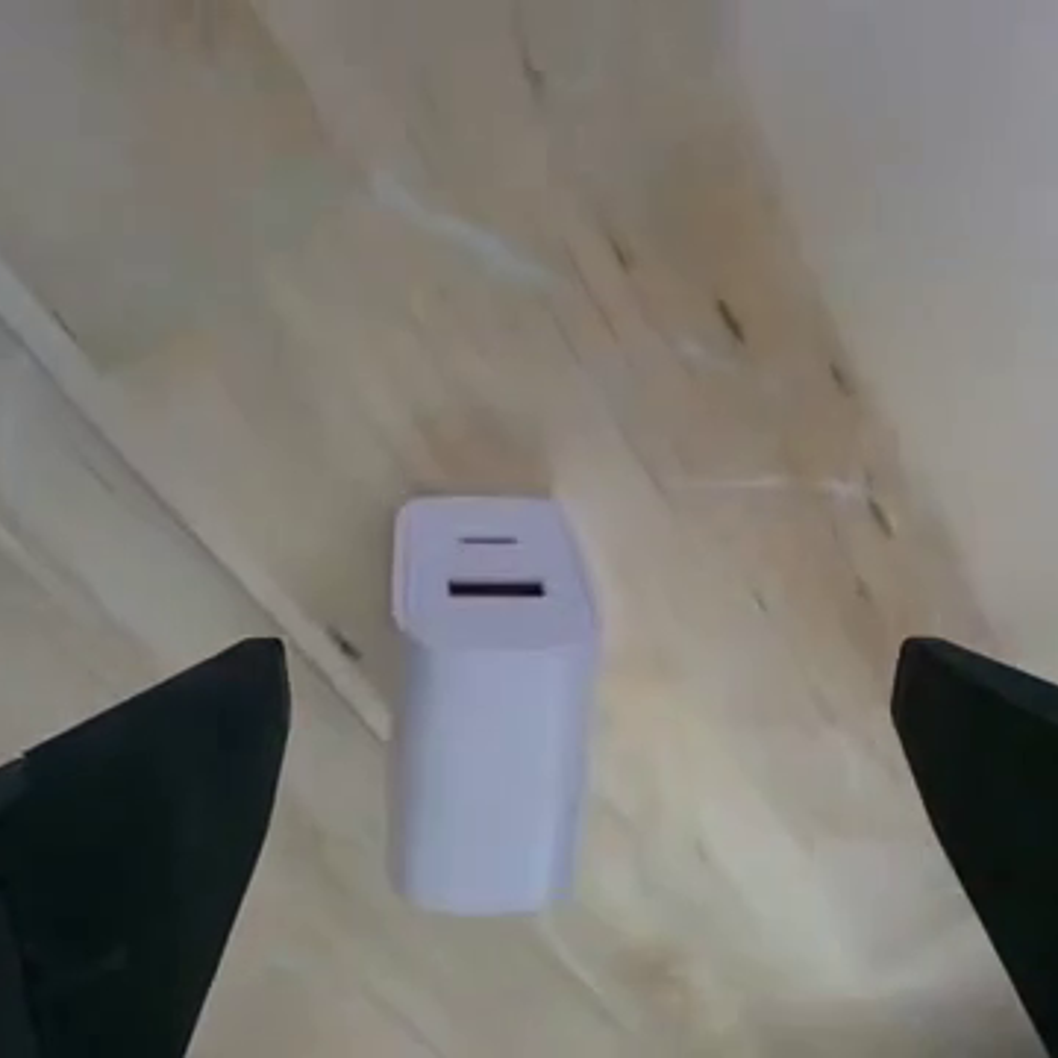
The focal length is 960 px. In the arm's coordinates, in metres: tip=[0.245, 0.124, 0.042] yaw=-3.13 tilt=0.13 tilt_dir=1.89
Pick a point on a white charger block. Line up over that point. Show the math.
White charger block: pixel (483, 706)
Spot straight below the gripper: (595, 490)
Offset right in the picture ≈ -0.018 m
Offset up in the picture ≈ -0.010 m
Picture right, in the arm's axes = (cos(yaw), sin(yaw)) = (cos(-3.13), sin(-3.13)) = (-1.000, -0.012)
Picture up, in the arm's axes = (-sin(yaw), cos(yaw)) = (0.012, -1.000)
Move = offset right × picture right + offset up × picture up = -0.018 × (-1.000, -0.012) + (-0.010) × (0.012, -1.000) = (0.018, 0.010) m
Goal = tip + move = (0.245, 0.124) + (0.018, 0.010) = (0.263, 0.134) m
Length of the move = √(0.018² + 0.010²) = 0.021 m
Already lined up (within 0.02 m)? 0.021 ≥ 0.02, so no
